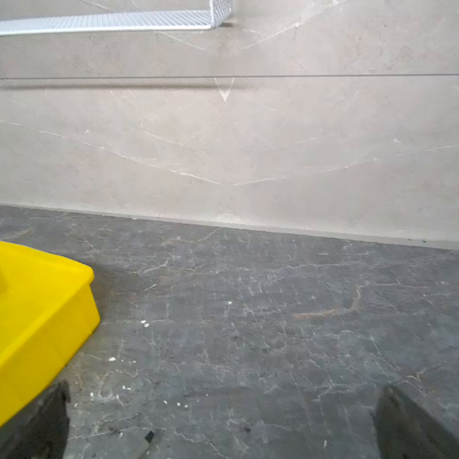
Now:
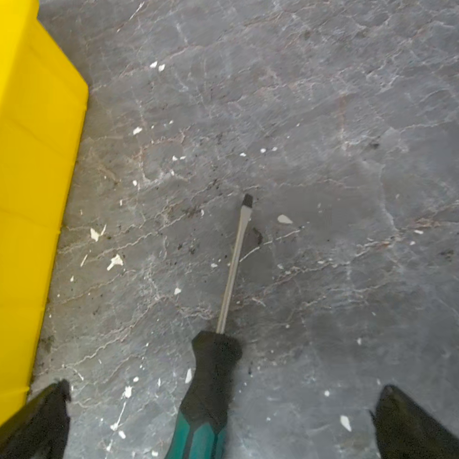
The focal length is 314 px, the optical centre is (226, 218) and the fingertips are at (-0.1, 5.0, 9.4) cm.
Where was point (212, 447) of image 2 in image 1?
out of view
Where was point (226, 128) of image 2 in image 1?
[164, 379]
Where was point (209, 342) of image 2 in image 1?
out of view
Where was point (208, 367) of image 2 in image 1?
out of view
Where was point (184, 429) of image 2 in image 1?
out of view
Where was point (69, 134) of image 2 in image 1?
[72, 347]
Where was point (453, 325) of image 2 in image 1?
out of view
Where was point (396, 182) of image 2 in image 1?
out of view
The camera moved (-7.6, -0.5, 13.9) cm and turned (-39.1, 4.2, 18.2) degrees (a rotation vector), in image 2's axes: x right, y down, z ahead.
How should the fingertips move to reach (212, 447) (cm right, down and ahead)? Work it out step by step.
Same point in image 1: out of view, so can't triangulate
Depth by eye ≈ 14.8 cm
Right of the camera ≈ -0.6 cm
Down from the camera ≈ 10.1 cm
Offset = (right, down, depth) − fingertips = (-0.6, 10.1, 14.8) − (-0.1, 5.0, 9.4) = (-0.5, 5.1, 5.4) cm
Between the fingers? no
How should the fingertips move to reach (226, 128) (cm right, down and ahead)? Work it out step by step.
Same point in image 1: (164, 379)
Lens distortion: small, but non-square pixels can throw off triangulation
Depth by eye ≈ 21.9 cm
Right of the camera ≈ 0.1 cm
Down from the camera ≈ -5.9 cm
Offset = (right, down, depth) − fingertips = (0.1, -5.9, 21.9) − (-0.1, 5.0, 9.4) = (0.2, -10.9, 12.5) cm
Between the fingers? no
